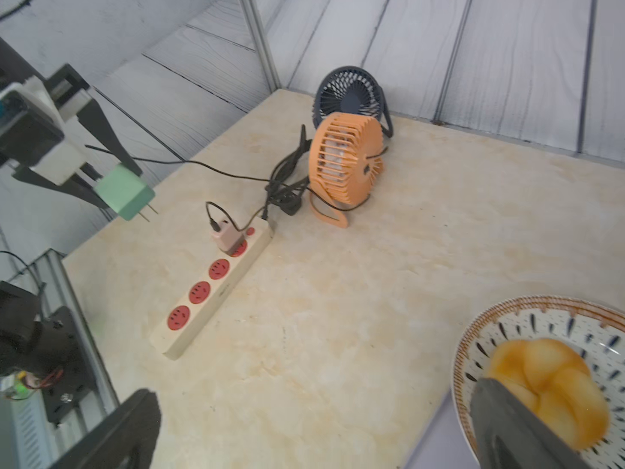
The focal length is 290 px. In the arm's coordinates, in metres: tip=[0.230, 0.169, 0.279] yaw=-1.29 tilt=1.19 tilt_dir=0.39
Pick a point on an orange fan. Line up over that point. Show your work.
Orange fan: pixel (348, 141)
Spot straight below the gripper: (368, 465)
Gap right in the picture ≈ 0.033 m (as if seen from straight overhead; perspective puts the point's pixel left of the landing spot)
Gap up in the picture ≈ 0.330 m
Picture right, in the arm's axes = (cos(yaw), sin(yaw)) = (cos(-1.29), sin(-1.29)) = (0.277, -0.961)
Picture up, in the arm's axes = (-sin(yaw), cos(yaw)) = (0.961, 0.277)
Move = gap right × picture right + gap up × picture up = 0.033 × (0.277, -0.961) + 0.330 × (0.961, 0.277) = (0.326, 0.060) m
Target = tip + move = (0.230, 0.169) + (0.326, 0.060) = (0.556, 0.229) m
Length of the move = √(0.326² + 0.060²) = 0.331 m
Lined up already (within 0.02 m)? 0.331 ≥ 0.02, so no
